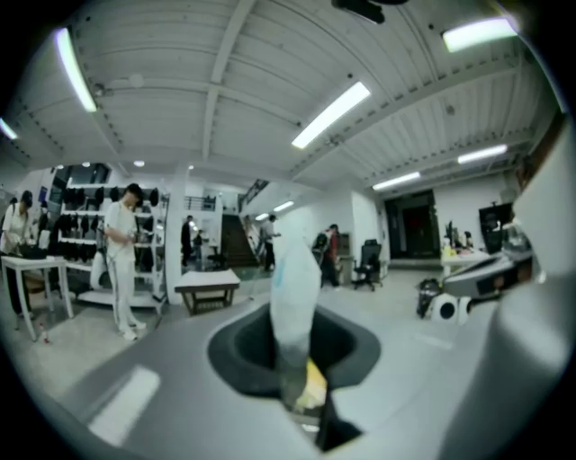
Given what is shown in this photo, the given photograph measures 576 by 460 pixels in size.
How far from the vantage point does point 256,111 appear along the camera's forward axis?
1.499 m

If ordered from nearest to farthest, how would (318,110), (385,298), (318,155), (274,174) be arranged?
(318,110) < (385,298) < (318,155) < (274,174)

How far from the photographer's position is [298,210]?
15.888 ft

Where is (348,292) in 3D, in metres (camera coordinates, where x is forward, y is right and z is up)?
(2.481, 1.207, -1.253)

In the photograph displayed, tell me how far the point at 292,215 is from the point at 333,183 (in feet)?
6.510

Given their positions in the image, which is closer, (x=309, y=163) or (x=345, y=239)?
(x=309, y=163)

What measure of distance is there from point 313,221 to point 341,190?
4.248 ft

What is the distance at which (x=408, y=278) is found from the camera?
106.65 inches

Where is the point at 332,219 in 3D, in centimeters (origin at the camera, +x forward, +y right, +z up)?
(359.9, 118.6, 31.0)

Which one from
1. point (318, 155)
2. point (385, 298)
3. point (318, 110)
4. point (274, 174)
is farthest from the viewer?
point (274, 174)

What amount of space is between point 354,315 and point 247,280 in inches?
80.72

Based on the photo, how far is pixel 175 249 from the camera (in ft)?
6.082

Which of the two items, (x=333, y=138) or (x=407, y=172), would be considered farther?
(x=407, y=172)

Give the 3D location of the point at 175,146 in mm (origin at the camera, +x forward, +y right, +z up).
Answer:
(1865, -2141, 1597)

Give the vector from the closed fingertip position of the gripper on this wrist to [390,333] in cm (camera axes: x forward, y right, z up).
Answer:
(94.2, 108.9, -107.0)

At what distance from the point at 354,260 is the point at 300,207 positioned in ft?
8.672

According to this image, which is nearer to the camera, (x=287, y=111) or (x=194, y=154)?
(x=287, y=111)

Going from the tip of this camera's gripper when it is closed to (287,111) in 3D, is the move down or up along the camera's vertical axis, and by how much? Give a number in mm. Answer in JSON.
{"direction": "up", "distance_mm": 1692}

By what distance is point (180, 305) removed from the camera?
1.638 m

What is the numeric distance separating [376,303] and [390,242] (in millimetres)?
3769

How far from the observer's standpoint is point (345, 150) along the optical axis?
233.5 centimetres

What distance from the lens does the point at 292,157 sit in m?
2.643

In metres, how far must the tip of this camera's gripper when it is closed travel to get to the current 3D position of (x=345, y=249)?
3.384

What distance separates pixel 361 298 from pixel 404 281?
156.5 centimetres

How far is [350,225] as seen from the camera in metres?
3.152

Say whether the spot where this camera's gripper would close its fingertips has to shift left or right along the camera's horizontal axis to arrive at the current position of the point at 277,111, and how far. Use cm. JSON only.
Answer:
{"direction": "left", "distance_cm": 16.9}

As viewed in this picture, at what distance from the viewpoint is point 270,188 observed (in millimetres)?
4202
